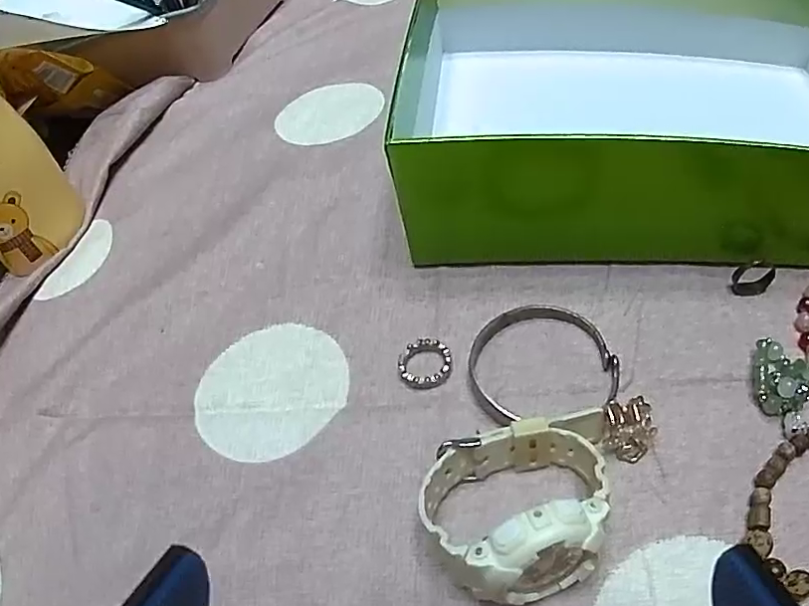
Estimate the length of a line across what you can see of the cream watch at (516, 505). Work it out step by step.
True size ≈ 6.0 cm
Opposite edges: (494, 431), (545, 596)
Size in pixels = √((545 - 494)² + (596 - 431)²) = 173 px
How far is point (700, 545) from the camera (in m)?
0.203
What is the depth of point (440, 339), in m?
0.261
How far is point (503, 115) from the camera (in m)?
0.340
